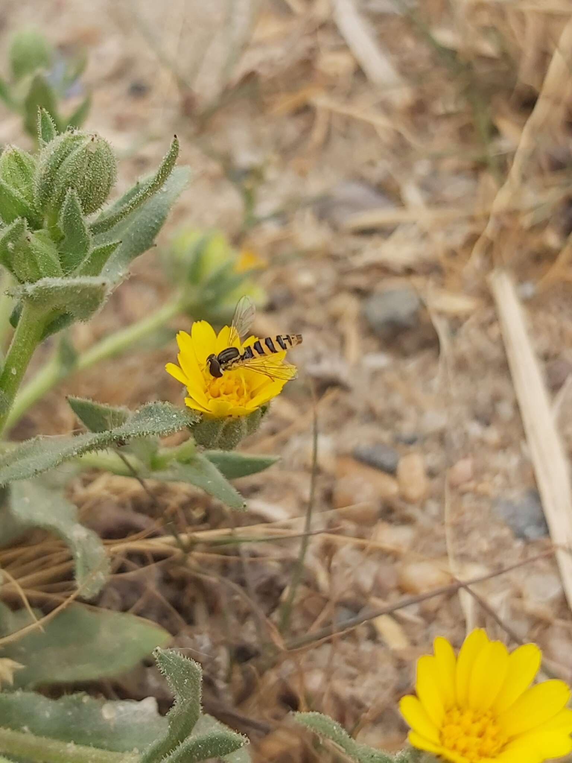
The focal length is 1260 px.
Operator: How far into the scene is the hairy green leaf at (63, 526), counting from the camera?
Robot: approximately 174mm
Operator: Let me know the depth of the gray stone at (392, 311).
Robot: approximately 241mm
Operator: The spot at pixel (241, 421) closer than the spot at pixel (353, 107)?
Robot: yep
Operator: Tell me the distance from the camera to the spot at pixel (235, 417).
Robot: approximately 165mm
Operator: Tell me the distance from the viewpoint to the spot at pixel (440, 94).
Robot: approximately 281mm
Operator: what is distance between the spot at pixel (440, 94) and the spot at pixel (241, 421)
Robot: approximately 140mm
